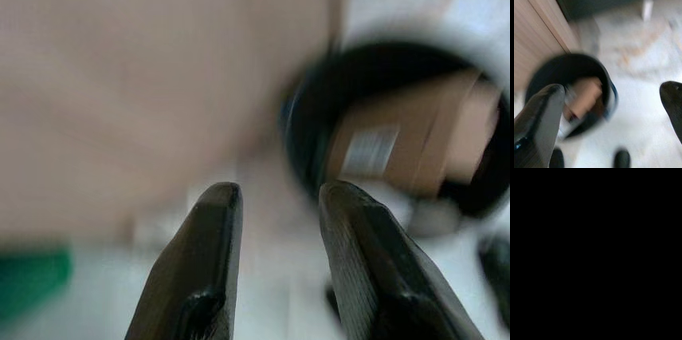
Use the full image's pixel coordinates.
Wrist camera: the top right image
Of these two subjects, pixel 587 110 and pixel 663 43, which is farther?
pixel 663 43

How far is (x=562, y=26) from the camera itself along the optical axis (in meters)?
0.521

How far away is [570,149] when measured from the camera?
68.1 centimetres

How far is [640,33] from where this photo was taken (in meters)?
0.804

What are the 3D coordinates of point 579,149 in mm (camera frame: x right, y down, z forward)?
(-84, 298, 674)

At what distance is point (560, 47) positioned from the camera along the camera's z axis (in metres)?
0.538

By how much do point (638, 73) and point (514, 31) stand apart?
55.0cm

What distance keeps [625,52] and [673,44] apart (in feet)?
0.799

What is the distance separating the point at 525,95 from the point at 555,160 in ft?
1.134

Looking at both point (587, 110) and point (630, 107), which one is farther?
point (630, 107)

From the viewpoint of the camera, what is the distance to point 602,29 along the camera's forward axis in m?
0.842

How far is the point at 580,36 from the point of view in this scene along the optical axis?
85.6 cm

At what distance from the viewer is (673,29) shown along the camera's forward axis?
782 millimetres

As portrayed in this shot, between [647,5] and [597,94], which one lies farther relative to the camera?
[647,5]

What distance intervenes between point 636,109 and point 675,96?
616mm

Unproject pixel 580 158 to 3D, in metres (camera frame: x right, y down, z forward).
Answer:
(-0.079, 0.331, 0.664)

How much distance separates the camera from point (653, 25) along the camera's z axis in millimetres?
807
